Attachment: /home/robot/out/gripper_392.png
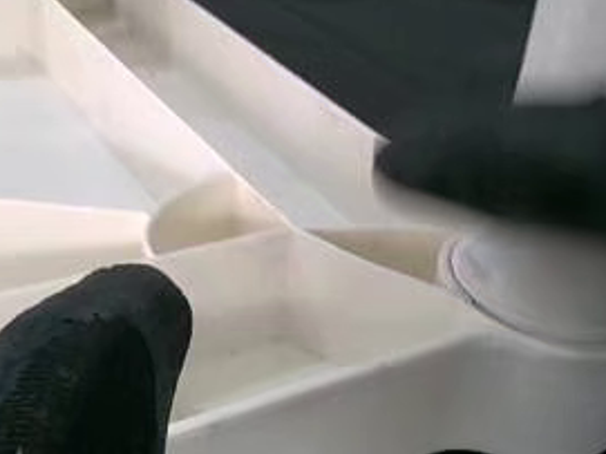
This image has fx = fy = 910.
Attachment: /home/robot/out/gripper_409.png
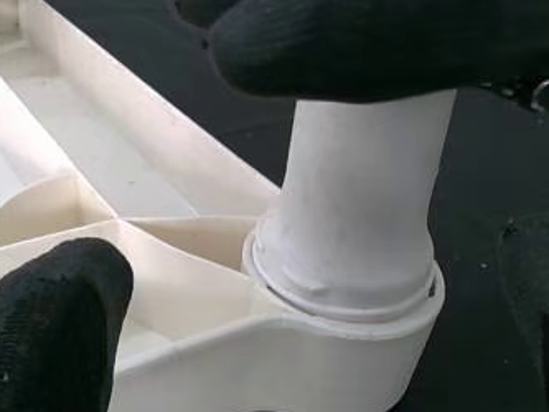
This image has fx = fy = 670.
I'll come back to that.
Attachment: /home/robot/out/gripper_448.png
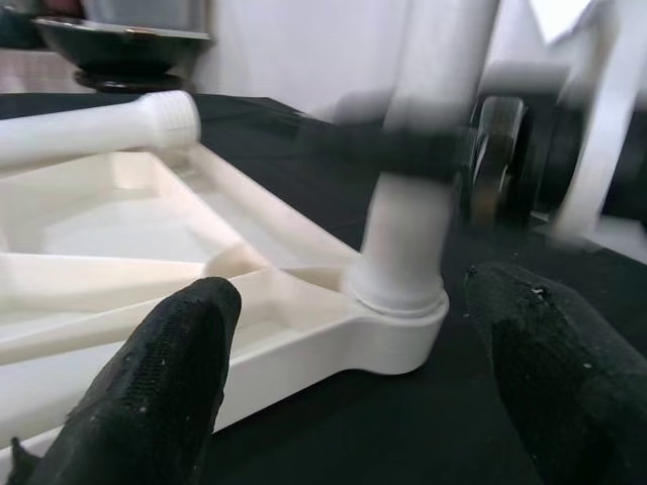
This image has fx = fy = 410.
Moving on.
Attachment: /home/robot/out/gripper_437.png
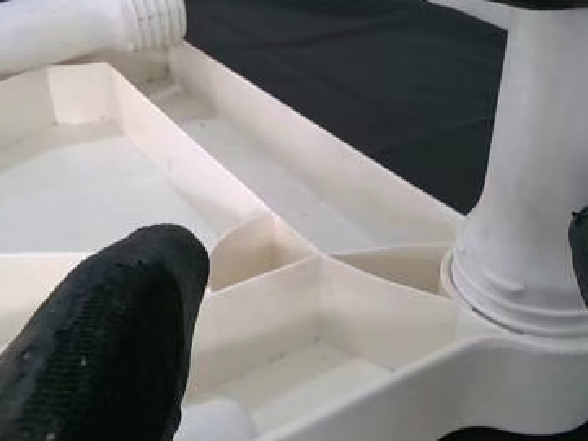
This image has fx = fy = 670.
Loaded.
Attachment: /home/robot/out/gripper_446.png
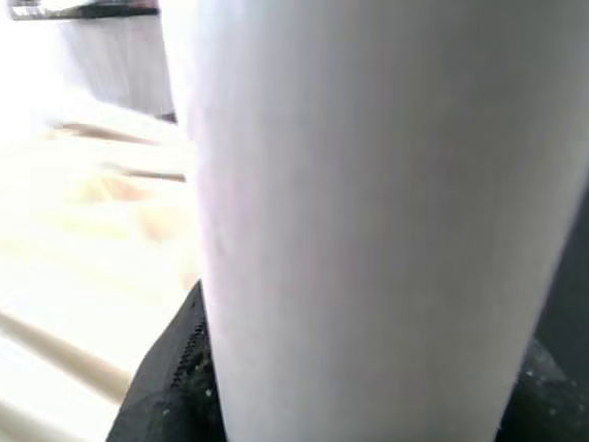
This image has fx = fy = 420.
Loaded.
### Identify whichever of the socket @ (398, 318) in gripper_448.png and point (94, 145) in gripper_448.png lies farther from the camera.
point (94, 145) in gripper_448.png

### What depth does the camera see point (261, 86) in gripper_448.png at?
33.1 inches

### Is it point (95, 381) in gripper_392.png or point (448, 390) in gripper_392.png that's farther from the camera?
point (448, 390) in gripper_392.png

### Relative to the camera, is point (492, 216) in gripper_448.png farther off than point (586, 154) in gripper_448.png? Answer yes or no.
yes

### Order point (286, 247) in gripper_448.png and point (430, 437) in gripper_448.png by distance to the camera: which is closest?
point (430, 437) in gripper_448.png

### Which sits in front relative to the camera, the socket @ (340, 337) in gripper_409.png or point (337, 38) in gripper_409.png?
point (337, 38) in gripper_409.png

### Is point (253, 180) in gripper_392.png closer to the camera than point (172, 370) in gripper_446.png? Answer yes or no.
no

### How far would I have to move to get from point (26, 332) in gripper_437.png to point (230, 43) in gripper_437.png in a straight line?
17.4 inches

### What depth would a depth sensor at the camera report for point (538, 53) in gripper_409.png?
4.2 inches

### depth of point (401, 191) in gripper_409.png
6.2 inches

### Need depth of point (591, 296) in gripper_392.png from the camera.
7.4 inches

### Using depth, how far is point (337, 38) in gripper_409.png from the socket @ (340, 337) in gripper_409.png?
3.4 inches

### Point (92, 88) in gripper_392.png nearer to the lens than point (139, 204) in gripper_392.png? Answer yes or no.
no

